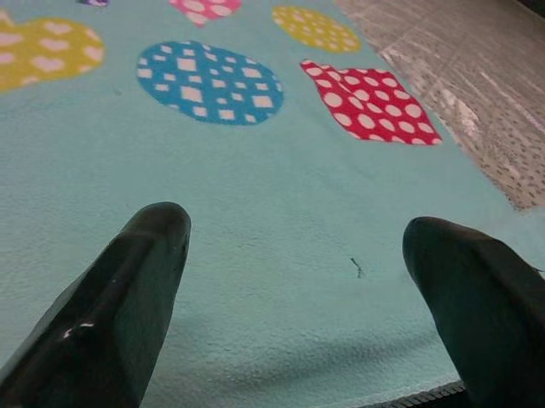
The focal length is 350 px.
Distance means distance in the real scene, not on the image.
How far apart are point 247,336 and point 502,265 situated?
0.394ft

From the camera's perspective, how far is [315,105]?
34.1 cm

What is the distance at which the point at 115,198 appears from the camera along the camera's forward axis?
194mm

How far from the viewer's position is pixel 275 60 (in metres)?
0.380

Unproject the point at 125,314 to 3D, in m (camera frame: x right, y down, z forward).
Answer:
(-0.027, 0.020, 0.061)

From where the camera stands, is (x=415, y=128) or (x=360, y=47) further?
(x=360, y=47)

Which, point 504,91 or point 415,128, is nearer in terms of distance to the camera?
point 415,128

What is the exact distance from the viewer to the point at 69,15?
0.306 m

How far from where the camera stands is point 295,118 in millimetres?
314

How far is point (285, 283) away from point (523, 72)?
801mm

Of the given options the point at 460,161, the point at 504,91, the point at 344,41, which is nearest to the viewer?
the point at 460,161

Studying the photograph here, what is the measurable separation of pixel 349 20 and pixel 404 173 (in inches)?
14.68

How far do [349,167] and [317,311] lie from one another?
143 mm

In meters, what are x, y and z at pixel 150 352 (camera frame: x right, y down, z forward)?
(-0.027, 0.032, 0.074)

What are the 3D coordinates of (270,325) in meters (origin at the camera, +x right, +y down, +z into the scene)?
(-0.003, 0.059, 0.167)

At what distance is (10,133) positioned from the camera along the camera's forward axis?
0.659 feet

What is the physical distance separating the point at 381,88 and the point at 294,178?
0.768ft

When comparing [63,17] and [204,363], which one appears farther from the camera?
[63,17]

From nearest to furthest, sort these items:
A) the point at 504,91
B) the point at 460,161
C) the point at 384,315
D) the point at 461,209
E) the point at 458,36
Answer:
1. the point at 384,315
2. the point at 461,209
3. the point at 460,161
4. the point at 504,91
5. the point at 458,36

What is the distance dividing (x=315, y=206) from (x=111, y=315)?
0.194 metres

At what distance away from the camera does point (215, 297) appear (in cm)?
17.2

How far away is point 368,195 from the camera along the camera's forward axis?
10.58 inches

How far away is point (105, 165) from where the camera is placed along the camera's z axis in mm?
208
